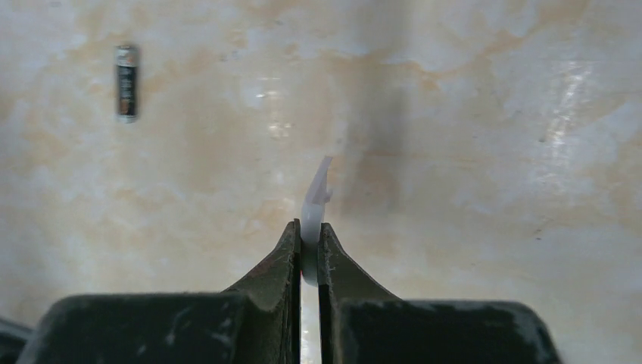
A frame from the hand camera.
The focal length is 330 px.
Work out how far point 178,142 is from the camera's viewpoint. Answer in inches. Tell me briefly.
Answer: Point 178,142 has a depth from the camera of 7.7 inches.
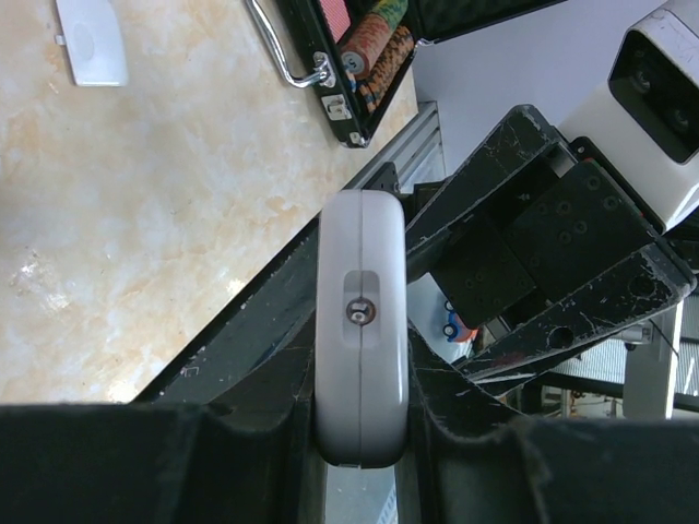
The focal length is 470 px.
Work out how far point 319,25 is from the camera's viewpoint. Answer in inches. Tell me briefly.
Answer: Point 319,25 has a depth from the camera of 16.4 inches.
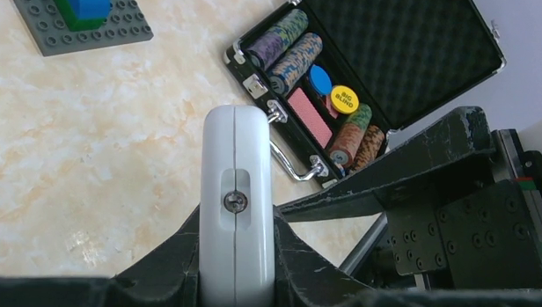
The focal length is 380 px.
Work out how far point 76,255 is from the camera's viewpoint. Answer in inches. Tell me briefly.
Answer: Point 76,255 has a depth from the camera of 11.6 inches.
